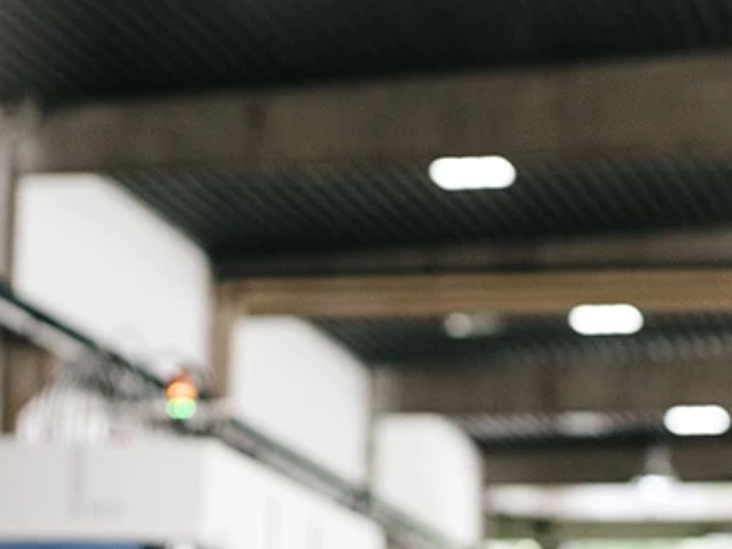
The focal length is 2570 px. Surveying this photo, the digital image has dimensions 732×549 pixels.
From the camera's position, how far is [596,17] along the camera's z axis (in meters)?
11.5

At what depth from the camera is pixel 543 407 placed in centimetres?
1898

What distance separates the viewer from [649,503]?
958 inches

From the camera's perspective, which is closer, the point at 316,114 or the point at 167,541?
the point at 167,541

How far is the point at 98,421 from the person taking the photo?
13.3 meters

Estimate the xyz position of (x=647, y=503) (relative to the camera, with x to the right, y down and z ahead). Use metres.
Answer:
(2.66, 2.16, 24.35)

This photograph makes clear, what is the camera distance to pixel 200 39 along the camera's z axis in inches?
474

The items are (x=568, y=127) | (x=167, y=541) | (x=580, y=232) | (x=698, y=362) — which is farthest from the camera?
(x=698, y=362)

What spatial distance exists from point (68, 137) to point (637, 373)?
272 inches

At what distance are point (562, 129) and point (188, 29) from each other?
5.92ft

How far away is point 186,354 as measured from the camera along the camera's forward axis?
606 inches

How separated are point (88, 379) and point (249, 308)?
2815mm

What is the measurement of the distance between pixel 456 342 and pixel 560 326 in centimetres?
107

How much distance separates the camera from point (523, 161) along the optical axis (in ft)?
39.7

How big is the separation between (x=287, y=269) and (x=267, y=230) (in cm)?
66

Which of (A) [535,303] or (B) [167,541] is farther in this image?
(A) [535,303]

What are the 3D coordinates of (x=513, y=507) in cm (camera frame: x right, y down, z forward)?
(138, 218, 2423)

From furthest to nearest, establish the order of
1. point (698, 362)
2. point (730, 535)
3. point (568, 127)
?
point (730, 535), point (698, 362), point (568, 127)

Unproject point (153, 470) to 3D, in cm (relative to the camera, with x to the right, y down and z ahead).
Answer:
(-84, 77, 1015)

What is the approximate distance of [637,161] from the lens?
40.2 ft

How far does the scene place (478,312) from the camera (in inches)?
620

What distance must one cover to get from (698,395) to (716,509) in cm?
583

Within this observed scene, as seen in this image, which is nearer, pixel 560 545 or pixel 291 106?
pixel 291 106
